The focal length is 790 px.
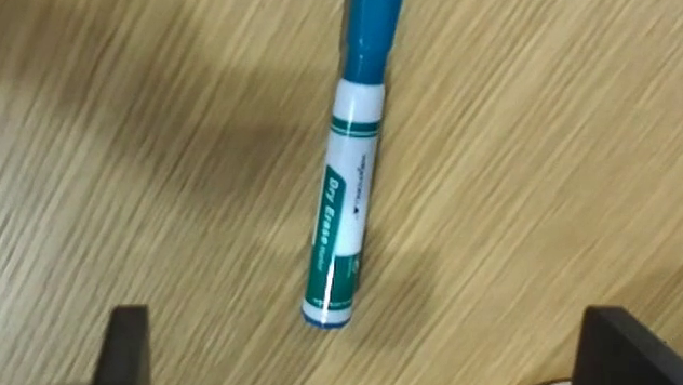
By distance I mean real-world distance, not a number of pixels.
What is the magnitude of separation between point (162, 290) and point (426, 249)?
0.10m

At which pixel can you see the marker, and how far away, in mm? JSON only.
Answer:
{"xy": [347, 167], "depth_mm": 277}

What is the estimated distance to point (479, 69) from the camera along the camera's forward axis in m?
0.29

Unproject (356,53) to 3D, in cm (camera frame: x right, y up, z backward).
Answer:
(0.4, 4.5, -26.6)

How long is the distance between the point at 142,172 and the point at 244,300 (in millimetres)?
68

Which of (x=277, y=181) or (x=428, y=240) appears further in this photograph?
(x=428, y=240)

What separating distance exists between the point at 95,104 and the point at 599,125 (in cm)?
18.4

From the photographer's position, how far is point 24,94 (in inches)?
10.13

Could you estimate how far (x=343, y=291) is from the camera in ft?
0.96

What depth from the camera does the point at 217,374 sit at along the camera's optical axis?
1.054 ft

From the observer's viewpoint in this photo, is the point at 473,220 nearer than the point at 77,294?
No

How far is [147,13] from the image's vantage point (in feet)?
0.84

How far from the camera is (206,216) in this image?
0.29 metres

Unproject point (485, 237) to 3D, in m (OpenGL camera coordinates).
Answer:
(0.055, -0.018, -0.324)

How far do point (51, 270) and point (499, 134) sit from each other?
174 millimetres

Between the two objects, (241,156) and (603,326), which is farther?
(241,156)

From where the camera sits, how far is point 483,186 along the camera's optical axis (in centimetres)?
31.5

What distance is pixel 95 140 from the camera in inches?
10.60
